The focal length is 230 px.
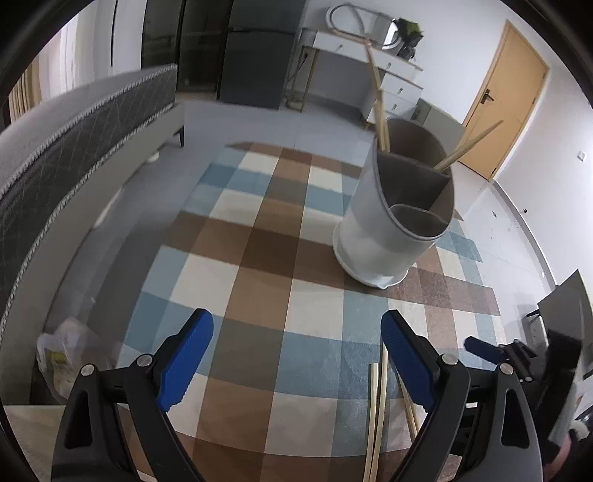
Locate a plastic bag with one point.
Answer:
[62, 356]

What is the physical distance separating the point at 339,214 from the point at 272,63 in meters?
1.547

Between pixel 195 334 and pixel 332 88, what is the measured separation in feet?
7.672

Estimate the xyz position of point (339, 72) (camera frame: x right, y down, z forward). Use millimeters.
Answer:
(405, -1667, 1604)

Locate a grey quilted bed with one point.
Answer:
(62, 134)

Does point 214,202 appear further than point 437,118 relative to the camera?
No

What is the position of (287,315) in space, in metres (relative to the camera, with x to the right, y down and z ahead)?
(-0.009, 0.066, 0.235)

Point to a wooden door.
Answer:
(508, 108)

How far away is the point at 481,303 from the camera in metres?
0.309

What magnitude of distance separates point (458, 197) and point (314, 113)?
132.5cm

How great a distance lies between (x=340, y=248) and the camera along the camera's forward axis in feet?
0.896

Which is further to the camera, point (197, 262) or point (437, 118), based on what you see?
point (437, 118)

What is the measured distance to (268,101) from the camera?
1458 mm

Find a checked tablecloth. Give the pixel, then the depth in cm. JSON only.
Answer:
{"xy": [267, 259], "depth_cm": 27.2}

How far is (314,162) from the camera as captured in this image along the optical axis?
43.3 cm

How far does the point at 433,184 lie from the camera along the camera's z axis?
0.716 feet

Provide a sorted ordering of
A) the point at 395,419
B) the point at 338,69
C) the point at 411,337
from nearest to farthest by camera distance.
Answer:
the point at 411,337 → the point at 395,419 → the point at 338,69

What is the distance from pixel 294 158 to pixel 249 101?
1457 millimetres

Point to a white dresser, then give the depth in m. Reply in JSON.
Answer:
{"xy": [381, 74], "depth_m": 1.256}

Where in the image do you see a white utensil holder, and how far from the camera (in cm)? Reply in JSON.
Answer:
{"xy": [392, 219], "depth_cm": 19.1}

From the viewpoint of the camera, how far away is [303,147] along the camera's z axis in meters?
1.203

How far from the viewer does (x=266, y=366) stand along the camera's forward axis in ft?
0.648

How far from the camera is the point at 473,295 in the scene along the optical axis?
31.6cm
